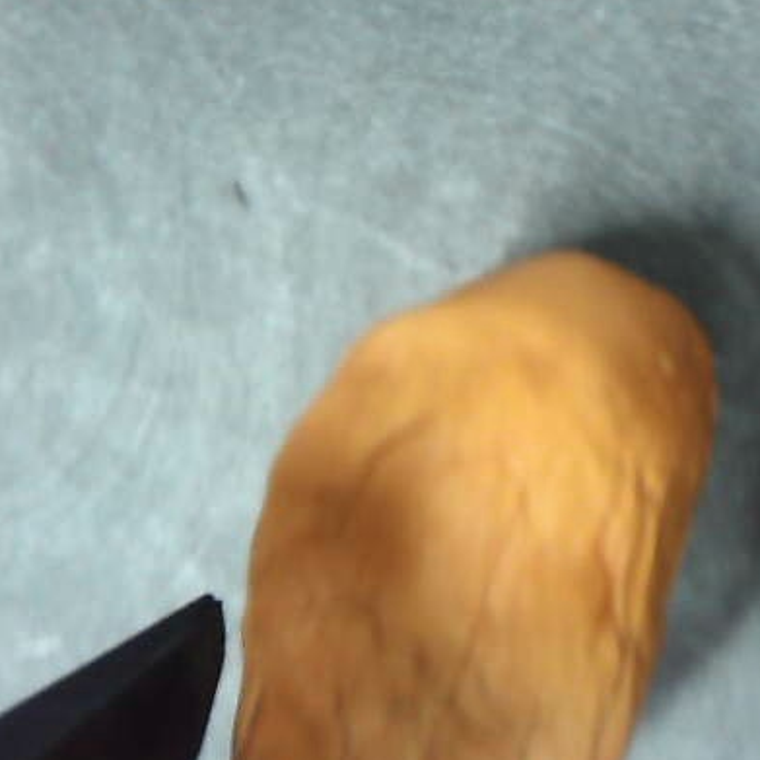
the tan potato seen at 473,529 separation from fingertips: 1.5 in
